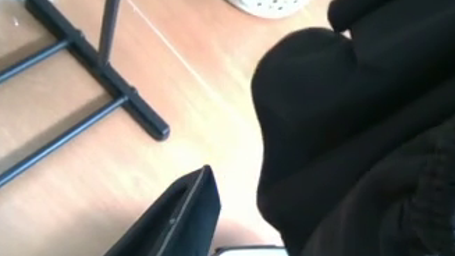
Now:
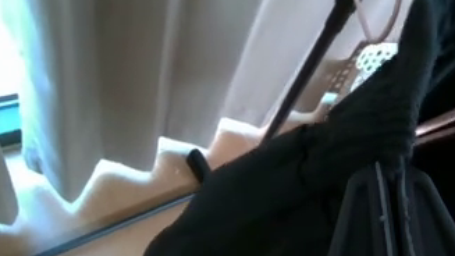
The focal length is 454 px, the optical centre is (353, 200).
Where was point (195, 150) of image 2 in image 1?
out of view
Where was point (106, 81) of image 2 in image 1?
out of view
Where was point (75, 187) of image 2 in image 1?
out of view
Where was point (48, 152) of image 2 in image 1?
out of view
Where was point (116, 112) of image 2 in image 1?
out of view
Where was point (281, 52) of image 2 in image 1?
out of view
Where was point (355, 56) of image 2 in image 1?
out of view
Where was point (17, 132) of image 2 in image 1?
out of view
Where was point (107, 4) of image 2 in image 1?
out of view
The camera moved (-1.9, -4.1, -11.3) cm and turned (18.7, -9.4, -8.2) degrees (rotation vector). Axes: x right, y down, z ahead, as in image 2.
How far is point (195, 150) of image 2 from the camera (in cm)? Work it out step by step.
Match in image 1: out of view, so can't triangulate
Depth ≈ 125.6 cm
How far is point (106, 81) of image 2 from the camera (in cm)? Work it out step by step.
Match in image 1: out of view, so can't triangulate
Depth ≈ 83.1 cm
